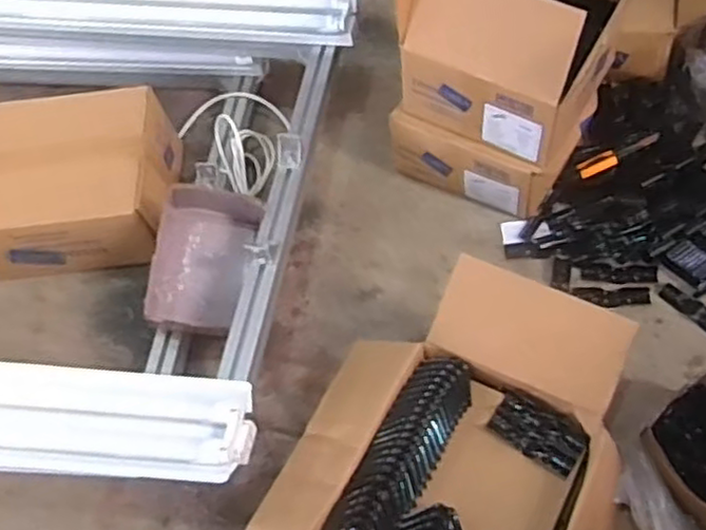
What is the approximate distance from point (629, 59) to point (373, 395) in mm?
797

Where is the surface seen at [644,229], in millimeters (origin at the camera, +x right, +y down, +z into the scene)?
(492, -60, 1141)

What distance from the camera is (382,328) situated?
1193 millimetres

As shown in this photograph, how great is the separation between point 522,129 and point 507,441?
0.479m

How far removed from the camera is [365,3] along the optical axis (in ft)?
5.305

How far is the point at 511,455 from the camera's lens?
0.944m

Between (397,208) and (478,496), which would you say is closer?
(478,496)

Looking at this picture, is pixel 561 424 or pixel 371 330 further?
pixel 371 330

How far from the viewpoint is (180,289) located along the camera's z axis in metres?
1.154

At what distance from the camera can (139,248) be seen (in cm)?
122.3

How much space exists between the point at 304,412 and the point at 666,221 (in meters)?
0.671

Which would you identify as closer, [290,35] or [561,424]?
[561,424]

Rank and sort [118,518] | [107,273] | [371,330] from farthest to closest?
1. [107,273]
2. [371,330]
3. [118,518]

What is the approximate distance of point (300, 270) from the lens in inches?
48.05

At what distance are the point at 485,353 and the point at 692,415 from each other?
12.65 inches

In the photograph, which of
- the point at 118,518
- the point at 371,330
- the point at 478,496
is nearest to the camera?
the point at 478,496

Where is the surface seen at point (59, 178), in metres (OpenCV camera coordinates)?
(-0.453, -0.136, 1.247)

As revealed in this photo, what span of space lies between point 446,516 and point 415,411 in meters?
0.143

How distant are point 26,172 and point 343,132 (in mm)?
521

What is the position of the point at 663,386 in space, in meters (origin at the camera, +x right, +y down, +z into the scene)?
(0.481, 0.190, 1.038)

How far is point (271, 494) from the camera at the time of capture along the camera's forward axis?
97.4 cm

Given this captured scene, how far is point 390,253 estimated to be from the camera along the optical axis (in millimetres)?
1244

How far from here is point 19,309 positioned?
126.9 cm
